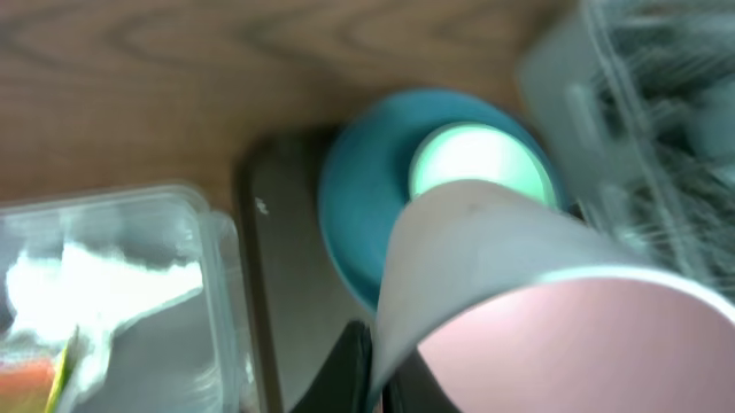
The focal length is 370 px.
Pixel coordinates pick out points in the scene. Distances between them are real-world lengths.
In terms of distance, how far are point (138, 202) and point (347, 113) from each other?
0.190 metres

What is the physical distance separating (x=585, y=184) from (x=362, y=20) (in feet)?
0.886

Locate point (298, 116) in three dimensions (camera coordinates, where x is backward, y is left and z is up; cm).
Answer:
(-34.0, 6.6, 8.2)

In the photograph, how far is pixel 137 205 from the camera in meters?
0.278

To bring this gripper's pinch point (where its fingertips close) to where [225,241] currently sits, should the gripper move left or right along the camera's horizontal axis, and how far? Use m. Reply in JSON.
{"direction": "left", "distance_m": 0.111}

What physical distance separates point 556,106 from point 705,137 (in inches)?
5.70

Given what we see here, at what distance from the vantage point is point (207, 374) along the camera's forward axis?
0.873ft

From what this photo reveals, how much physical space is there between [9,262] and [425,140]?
11.99 inches

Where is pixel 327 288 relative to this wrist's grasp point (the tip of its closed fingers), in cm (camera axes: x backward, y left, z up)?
(-21.2, 3.4, -3.3)

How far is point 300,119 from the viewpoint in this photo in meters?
0.339

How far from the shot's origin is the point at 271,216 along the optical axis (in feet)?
1.019

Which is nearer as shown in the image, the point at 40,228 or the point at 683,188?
the point at 40,228

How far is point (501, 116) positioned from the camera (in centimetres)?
32.9

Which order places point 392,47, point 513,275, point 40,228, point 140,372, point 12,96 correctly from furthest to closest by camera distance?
point 392,47 → point 12,96 → point 140,372 → point 40,228 → point 513,275

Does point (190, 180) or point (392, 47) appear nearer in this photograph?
point (190, 180)

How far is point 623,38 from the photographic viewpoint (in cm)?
39.7

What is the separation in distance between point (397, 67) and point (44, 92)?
0.305 meters

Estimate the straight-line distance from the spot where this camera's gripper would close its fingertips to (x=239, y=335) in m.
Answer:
0.212

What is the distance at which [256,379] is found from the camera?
0.271 m

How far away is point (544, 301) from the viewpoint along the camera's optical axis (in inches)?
4.83

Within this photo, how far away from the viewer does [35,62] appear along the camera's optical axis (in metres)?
0.302

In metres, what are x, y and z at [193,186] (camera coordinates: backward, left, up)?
(-0.304, 0.144, 0.017)

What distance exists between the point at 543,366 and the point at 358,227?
0.205 metres

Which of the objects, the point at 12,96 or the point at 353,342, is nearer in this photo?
the point at 353,342

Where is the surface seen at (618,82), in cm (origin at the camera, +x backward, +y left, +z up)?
(-29.9, -20.1, 10.1)

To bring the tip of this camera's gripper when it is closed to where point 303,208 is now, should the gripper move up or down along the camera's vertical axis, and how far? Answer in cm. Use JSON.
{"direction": "up", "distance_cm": 3.3}

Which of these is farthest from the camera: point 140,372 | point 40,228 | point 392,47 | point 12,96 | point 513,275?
point 392,47
